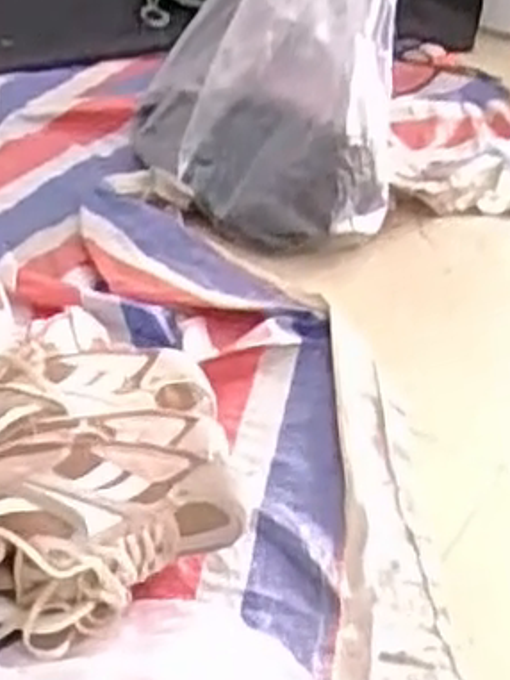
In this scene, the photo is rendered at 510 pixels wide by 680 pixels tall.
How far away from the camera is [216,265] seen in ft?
4.95

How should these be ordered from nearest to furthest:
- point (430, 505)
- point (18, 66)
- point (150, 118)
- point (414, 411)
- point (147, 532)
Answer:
point (147, 532) → point (430, 505) → point (414, 411) → point (150, 118) → point (18, 66)

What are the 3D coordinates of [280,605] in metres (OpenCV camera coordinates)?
(0.022, 0.227, 1.020)

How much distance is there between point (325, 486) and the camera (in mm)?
1174

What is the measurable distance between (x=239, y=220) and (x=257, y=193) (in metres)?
0.04

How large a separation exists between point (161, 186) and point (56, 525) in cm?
78.0

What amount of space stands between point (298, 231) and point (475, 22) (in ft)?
3.25

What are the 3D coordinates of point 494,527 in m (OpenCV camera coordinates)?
(0.230, 0.180, 1.160)

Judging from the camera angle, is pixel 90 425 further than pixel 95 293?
No

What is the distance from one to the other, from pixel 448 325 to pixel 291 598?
0.57 meters

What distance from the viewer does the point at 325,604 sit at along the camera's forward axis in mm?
1023

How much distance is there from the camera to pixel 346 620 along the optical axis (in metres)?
1.00

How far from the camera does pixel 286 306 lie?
1.42m

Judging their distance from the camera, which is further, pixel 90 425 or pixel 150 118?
pixel 150 118

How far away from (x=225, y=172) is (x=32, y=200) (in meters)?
0.26

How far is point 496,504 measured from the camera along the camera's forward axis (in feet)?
3.90

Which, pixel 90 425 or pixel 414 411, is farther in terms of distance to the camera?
pixel 414 411

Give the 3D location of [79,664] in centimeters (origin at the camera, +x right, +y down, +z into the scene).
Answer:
(-12.4, 22.9, 83.3)

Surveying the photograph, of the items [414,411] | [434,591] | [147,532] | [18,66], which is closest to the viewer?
[147,532]

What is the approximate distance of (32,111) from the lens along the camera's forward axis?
75.71 inches

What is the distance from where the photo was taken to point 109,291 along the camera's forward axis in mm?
1409

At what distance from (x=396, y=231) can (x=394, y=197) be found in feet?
0.23

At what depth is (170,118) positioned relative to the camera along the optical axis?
67.51 inches
